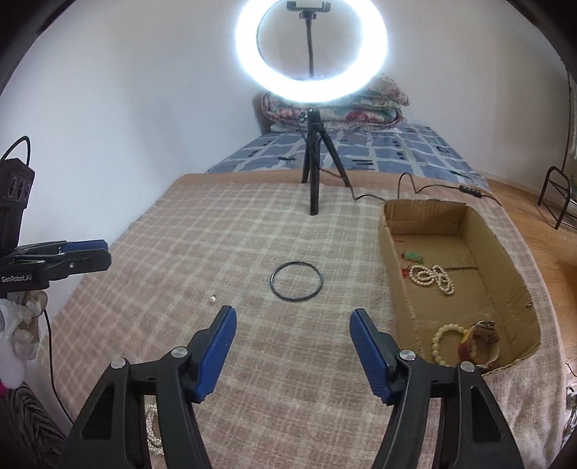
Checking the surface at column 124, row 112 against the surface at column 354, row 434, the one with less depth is the surface at column 354, row 434.
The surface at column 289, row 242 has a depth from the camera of 35.8 centimeters.
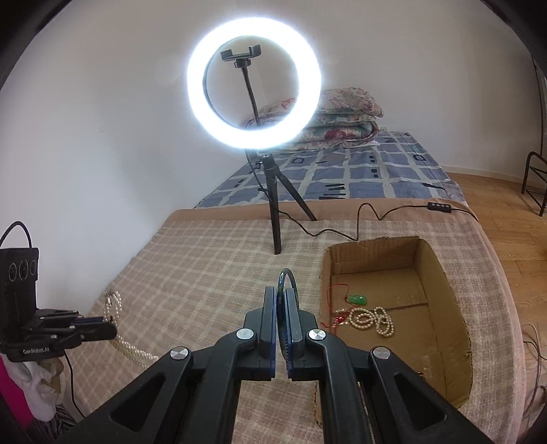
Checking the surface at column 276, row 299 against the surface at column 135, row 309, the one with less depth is the surface at column 276, row 299.
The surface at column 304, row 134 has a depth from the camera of 102.0 centimeters.
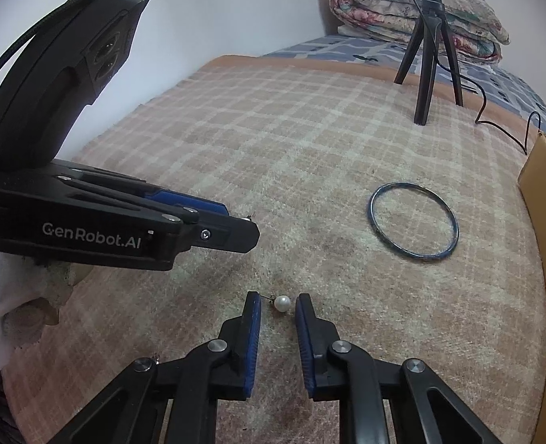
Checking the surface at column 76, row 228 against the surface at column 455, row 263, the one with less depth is the surface at column 76, row 228.
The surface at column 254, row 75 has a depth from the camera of 39.0 centimeters.
